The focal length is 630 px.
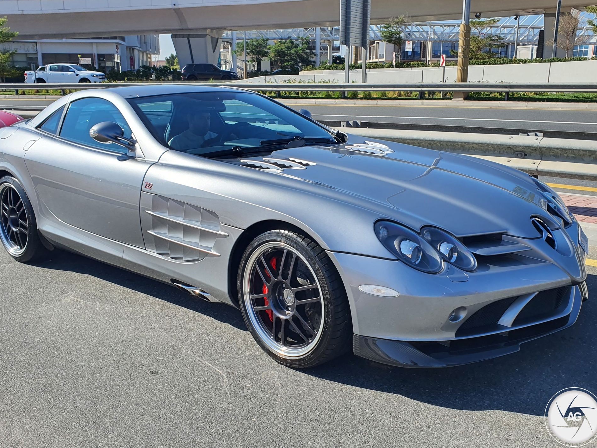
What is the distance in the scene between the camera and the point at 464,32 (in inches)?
840

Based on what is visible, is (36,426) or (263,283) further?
(263,283)

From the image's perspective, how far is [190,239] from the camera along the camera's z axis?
3504 mm

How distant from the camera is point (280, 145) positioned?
13.4ft

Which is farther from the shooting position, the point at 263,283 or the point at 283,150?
the point at 283,150

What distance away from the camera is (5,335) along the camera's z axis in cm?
362

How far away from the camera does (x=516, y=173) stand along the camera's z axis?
163 inches

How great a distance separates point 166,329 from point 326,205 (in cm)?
133

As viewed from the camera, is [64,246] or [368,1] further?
[368,1]

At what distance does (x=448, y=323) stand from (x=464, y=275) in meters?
0.22

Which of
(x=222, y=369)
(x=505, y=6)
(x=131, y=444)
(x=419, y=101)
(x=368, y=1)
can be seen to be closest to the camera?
(x=131, y=444)

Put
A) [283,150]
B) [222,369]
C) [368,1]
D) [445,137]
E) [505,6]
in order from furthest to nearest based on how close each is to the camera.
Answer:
[505,6] → [368,1] → [445,137] → [283,150] → [222,369]

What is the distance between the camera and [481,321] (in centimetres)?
280

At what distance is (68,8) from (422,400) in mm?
56915

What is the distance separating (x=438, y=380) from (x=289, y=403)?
2.45 feet

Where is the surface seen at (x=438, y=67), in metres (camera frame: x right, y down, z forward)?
(8.35, -9.34, 37.81)

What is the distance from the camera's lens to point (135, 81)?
34900 mm

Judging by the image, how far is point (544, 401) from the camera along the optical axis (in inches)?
112

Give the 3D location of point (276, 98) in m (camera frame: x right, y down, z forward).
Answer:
(-0.74, -4.27, 21.41)

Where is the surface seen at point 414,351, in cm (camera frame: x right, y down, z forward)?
(51, 56, 279)

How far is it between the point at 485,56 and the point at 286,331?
40.2 m

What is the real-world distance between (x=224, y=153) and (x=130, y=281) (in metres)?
1.31

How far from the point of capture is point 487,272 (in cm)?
279
